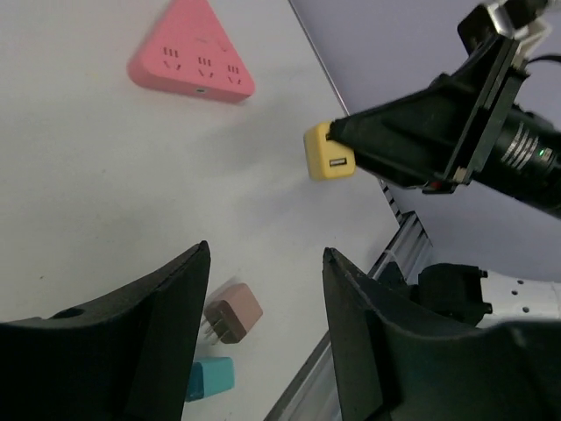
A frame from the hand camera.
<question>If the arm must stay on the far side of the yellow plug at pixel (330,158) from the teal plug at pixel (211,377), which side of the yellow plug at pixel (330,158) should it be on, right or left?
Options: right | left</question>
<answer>right</answer>
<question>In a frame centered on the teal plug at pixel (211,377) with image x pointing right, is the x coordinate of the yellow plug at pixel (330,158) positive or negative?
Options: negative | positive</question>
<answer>positive</answer>
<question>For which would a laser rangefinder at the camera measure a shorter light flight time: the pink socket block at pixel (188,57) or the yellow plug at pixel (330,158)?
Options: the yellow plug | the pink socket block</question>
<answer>the yellow plug</answer>
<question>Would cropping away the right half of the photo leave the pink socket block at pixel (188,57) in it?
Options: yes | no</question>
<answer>yes</answer>
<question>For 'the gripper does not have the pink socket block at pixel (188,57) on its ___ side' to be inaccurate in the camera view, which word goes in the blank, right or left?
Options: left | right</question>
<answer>left</answer>
